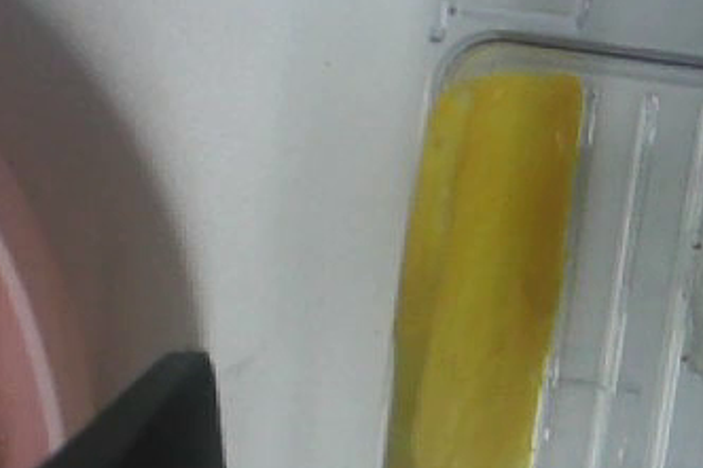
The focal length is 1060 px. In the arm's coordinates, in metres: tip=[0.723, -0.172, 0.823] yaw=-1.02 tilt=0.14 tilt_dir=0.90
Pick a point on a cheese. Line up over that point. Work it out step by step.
Cheese: pixel (479, 284)
Spot straight below the gripper: (468, 228)
Offset right in the picture ≈ 0.002 m
Offset up in the picture ≈ -0.010 m
Picture right, in the arm's axes = (cos(yaw), sin(yaw)) = (cos(-1.02), sin(-1.02)) = (0.523, -0.852)
Picture up, in the arm's axes = (-sin(yaw), cos(yaw)) = (0.852, 0.523)
Move = offset right · picture right + offset up · picture up = 0.002 · (0.523, -0.852) + (-0.010) · (0.852, 0.523) = (-0.007, -0.007) m
New position = tip + move = (0.723, -0.172) + (-0.007, -0.007) = (0.716, -0.179) m
Distance to move = √((-0.007)² + (-0.007)²) = 0.010 m
Lined up before moving (within 0.02 m)? 0.010 < 0.02, so yes
